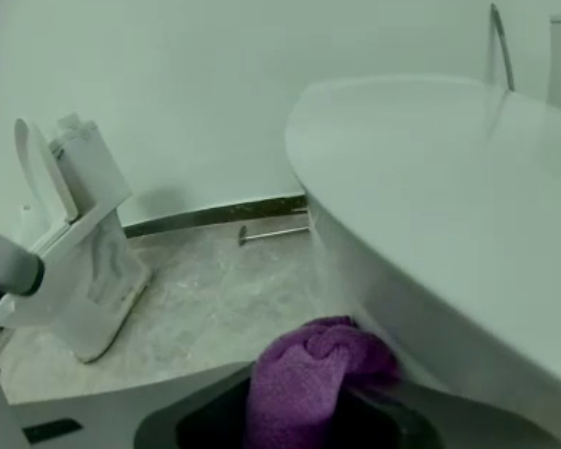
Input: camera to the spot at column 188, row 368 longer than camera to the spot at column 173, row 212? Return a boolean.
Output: false
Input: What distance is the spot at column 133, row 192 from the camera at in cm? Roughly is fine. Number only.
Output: 118
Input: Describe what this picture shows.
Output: A gripper holds a purple cloth beside a large smooth white surface in a bathroom, with a white toilet on the left and a pale wall behind.
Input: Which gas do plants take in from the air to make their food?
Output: Carbon dioxide
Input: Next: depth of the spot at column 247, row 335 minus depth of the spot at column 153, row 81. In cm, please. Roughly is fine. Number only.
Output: -24
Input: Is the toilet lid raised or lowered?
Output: The toilet lid is raised.
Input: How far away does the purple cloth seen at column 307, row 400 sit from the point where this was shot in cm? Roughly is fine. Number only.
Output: 7
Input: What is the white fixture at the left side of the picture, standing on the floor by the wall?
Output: It is a toilet.
